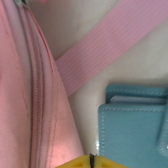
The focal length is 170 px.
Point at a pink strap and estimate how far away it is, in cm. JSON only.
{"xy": [117, 39], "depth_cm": 11.2}
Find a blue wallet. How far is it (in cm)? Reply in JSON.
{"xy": [160, 142], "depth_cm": 11.8}
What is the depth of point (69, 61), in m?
0.123
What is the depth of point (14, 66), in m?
0.083
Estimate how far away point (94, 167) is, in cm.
7.6
